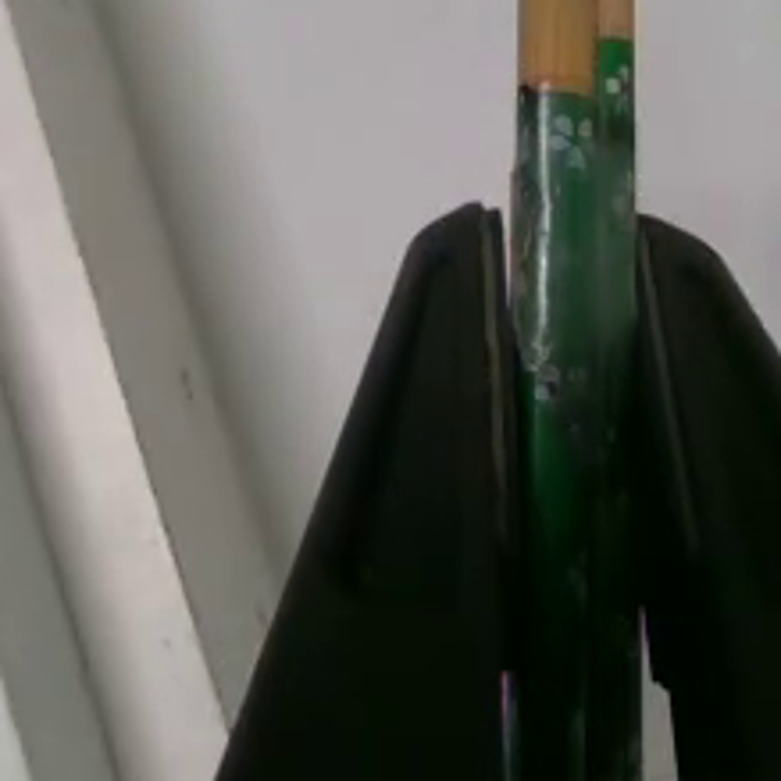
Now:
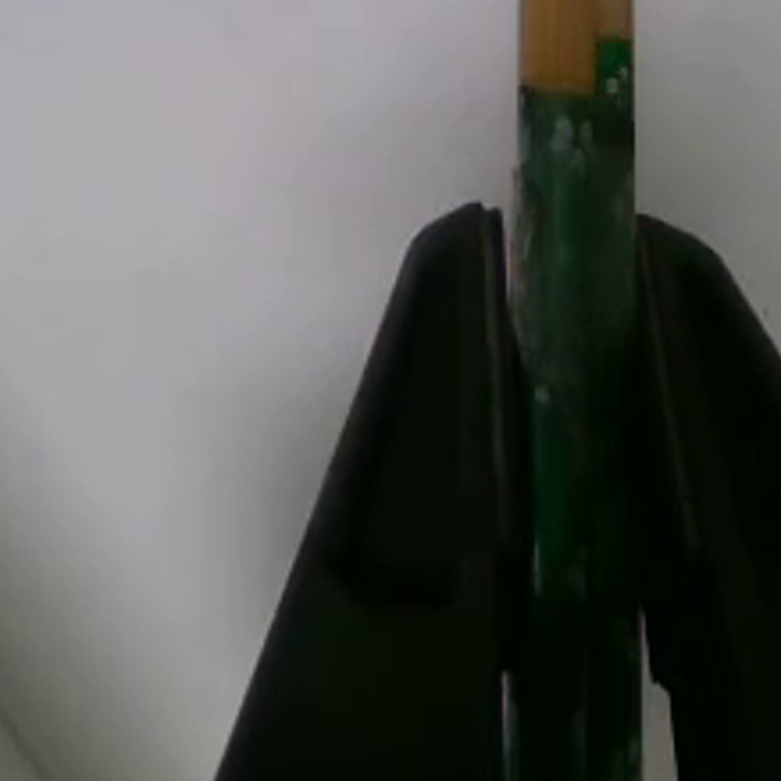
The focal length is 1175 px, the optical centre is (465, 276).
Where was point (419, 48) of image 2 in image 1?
hidden
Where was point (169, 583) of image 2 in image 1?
hidden
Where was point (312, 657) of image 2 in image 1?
on the gripper
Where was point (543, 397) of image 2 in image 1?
on the gripper
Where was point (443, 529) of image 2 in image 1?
on the gripper
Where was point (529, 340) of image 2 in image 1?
on the gripper
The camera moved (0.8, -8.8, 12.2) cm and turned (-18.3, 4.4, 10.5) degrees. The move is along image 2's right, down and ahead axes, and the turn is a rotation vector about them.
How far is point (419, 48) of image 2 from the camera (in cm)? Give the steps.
Same point in image 1: hidden, so can't triangulate
Depth: about 20.5 cm
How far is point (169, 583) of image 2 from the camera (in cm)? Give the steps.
Same point in image 1: hidden, so can't triangulate
Depth: about 20.7 cm
